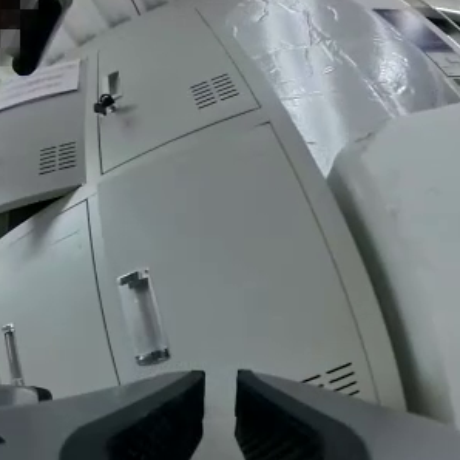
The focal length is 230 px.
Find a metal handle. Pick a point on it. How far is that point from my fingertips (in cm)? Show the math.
Where the fingertips would meet: at (210, 365), depth ≈ 10.7 cm
Metal handle: at (142, 315), depth ≈ 25.4 cm
Ahead = object depth - fingertip depth = 25.4 - 10.7 = 14.7 cm
Right of the fingertips ≈ -8.7 cm
Down from the fingertips ≈ 1.6 cm
Straight-line distance = √(ahead² + right² + down²) = √(14.7² + (-8.7)² + 1.6²) = 17.2 cm
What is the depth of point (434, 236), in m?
0.183
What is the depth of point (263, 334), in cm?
23.7
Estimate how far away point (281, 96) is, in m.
0.385
